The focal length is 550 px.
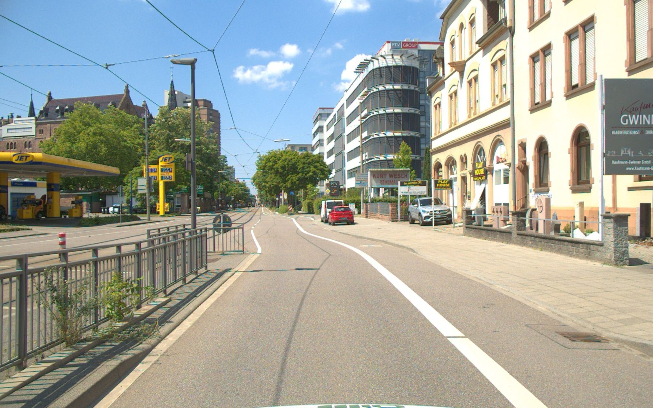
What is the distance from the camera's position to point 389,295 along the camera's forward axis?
9147 mm

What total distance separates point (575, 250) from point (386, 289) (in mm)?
6476

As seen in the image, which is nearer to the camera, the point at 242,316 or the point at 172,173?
the point at 242,316

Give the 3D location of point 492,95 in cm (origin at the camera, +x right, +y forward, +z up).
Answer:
(822, 2806, 513)

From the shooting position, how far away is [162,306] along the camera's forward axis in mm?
7932

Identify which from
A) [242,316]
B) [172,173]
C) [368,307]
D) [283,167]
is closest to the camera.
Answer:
[242,316]

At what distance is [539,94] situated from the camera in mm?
22737

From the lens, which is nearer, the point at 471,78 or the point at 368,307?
the point at 368,307

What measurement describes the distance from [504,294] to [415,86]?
70544 millimetres

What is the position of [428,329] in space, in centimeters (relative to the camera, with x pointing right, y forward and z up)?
(116, 665, -149)

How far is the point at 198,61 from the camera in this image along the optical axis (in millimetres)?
12370

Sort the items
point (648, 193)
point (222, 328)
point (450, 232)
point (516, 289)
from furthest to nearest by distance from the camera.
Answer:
point (450, 232)
point (648, 193)
point (516, 289)
point (222, 328)

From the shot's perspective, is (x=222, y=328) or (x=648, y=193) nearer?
(x=222, y=328)

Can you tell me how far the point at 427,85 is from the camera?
41010 millimetres

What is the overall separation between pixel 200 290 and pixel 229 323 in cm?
261

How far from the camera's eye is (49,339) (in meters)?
5.24

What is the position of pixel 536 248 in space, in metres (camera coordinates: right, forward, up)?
(5.98, 16.07, -1.32)

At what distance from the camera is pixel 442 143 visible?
3762cm

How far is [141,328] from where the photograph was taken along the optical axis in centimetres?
602

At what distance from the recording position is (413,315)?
7.63 metres

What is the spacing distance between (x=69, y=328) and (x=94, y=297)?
0.37 metres

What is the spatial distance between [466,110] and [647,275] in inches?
913

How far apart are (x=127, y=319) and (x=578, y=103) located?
17.7m
